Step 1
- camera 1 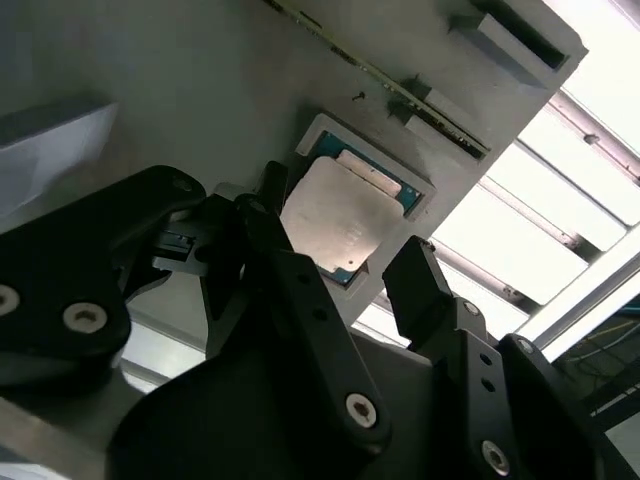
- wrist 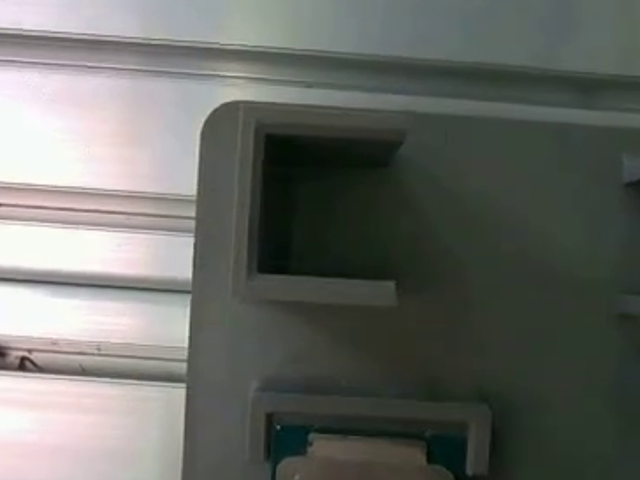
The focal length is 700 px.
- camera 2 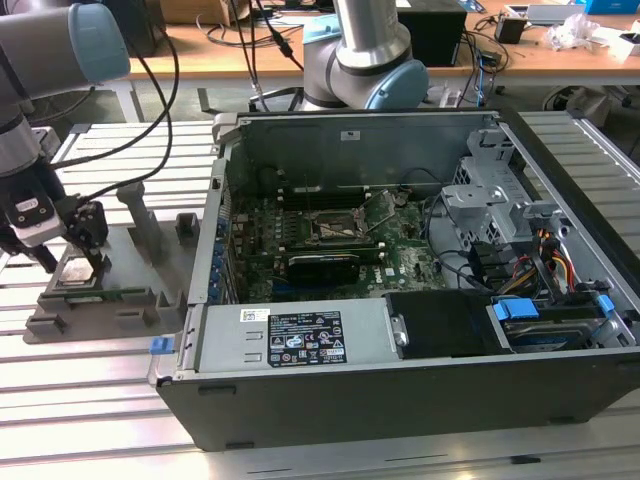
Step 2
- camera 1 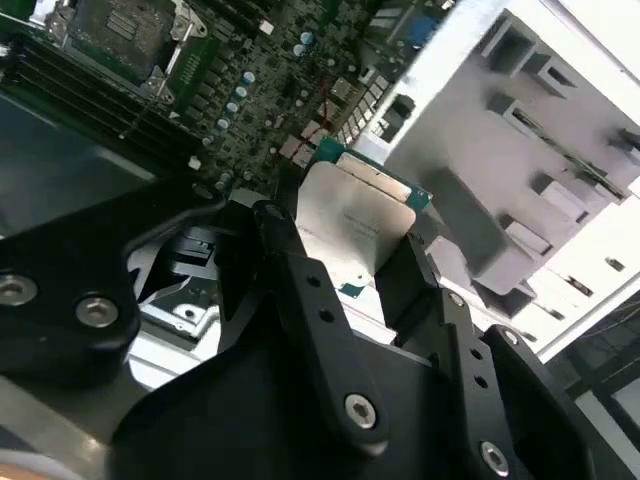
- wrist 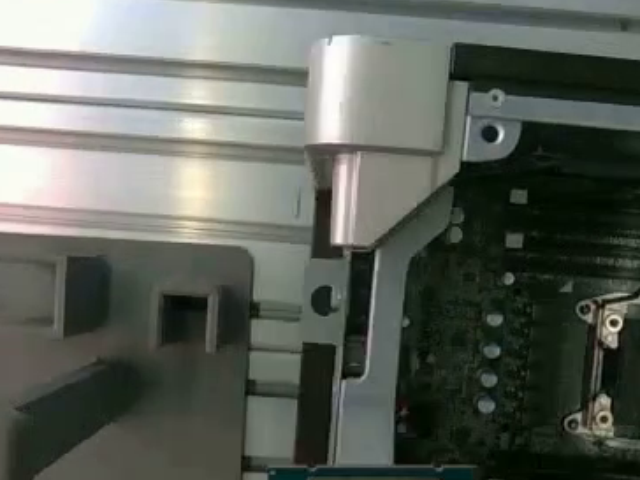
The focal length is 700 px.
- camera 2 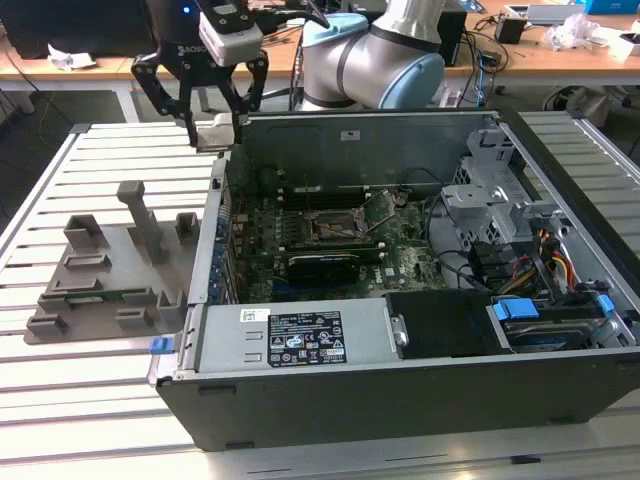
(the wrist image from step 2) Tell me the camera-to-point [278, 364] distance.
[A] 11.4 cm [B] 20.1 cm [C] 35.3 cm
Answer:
[C] 35.3 cm
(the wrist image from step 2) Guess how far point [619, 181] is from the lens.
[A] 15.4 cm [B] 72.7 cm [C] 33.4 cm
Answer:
[C] 33.4 cm
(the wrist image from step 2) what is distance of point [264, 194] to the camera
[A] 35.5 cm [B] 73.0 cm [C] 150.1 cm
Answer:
[A] 35.5 cm
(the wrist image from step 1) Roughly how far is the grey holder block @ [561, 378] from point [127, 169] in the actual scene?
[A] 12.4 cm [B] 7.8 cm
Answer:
[A] 12.4 cm
